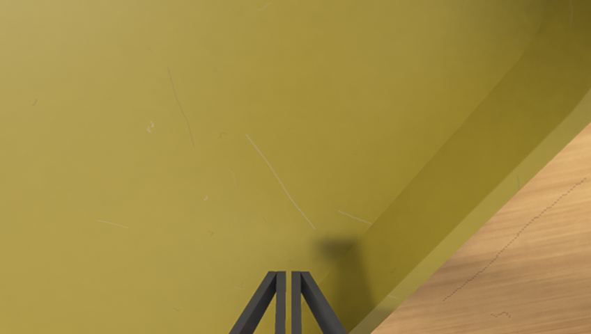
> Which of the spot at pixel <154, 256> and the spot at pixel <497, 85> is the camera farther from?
spot at pixel <154, 256>
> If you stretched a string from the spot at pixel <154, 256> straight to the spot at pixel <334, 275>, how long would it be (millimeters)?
42
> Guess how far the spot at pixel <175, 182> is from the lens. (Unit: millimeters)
105
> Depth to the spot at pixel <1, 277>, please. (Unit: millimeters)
120
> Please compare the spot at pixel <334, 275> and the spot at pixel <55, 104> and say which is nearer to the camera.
spot at pixel <55, 104>
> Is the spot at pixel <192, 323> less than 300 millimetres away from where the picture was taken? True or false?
true
